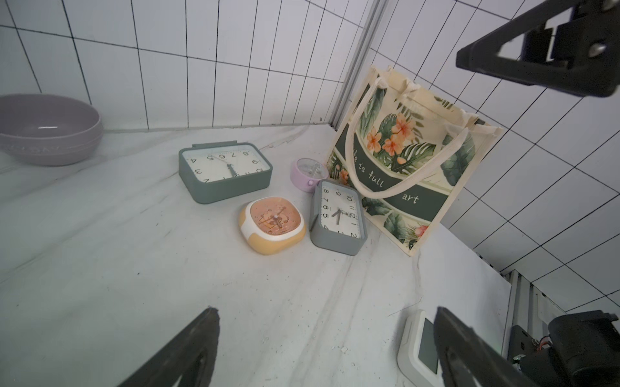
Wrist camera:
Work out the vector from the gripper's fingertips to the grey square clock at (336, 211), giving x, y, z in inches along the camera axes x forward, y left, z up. 12.7, -1.2, 0.7
